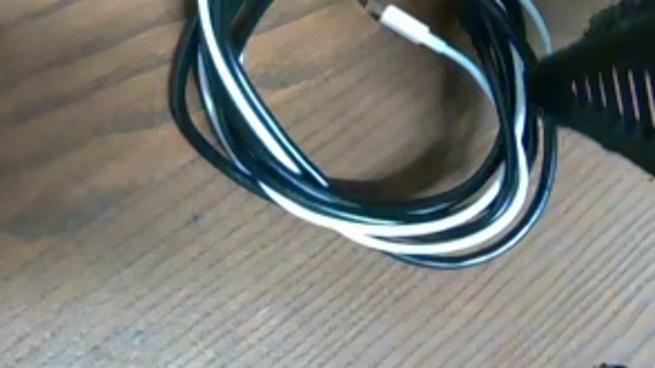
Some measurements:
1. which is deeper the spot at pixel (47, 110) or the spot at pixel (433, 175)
the spot at pixel (433, 175)
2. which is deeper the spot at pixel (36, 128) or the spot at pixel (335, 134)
the spot at pixel (335, 134)
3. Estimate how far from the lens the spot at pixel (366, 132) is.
25.4 centimeters
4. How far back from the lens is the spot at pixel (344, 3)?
25.9 centimeters
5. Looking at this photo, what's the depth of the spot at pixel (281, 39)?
24.6 centimeters
